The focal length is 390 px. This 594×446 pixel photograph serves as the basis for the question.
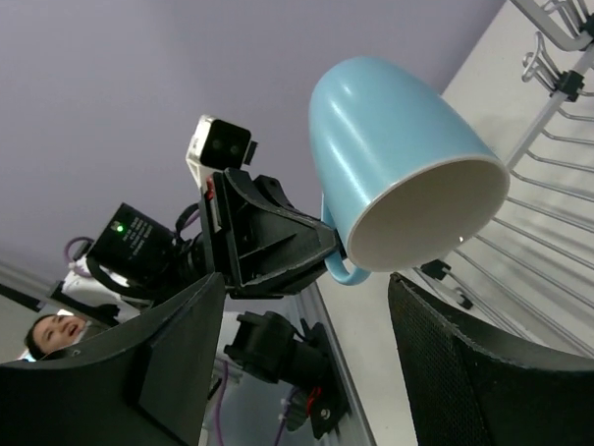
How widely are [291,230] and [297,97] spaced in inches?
21.69

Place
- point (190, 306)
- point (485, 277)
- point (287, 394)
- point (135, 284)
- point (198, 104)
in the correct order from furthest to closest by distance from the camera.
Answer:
point (198, 104) > point (287, 394) > point (485, 277) > point (135, 284) > point (190, 306)

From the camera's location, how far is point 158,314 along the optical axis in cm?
10.2

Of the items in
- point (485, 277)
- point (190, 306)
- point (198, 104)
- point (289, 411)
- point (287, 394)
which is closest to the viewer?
point (190, 306)

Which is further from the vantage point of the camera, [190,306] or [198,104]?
[198,104]

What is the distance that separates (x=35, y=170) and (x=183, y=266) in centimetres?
57.8

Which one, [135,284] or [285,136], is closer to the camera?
[135,284]

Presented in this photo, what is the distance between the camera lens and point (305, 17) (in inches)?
27.26

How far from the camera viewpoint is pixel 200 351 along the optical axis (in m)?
0.117

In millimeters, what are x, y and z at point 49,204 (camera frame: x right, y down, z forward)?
(-479, -35, 755)

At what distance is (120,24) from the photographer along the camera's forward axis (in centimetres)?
66.1

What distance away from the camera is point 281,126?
753 millimetres

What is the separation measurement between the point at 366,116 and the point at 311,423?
0.482 m

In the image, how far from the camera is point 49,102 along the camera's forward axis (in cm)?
69.1

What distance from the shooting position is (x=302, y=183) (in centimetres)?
79.8

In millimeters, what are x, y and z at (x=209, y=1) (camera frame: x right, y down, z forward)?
(-150, -381, 666)

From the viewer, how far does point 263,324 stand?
53.2 cm

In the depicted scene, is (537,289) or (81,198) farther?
(81,198)

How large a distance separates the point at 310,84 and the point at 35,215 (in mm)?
590

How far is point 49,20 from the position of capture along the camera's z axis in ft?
2.121

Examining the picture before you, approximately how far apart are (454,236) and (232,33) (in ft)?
2.063

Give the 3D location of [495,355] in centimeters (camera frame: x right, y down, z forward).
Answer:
(3.6, 2.4, 6.9)

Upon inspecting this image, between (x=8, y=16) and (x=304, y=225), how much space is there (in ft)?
2.321
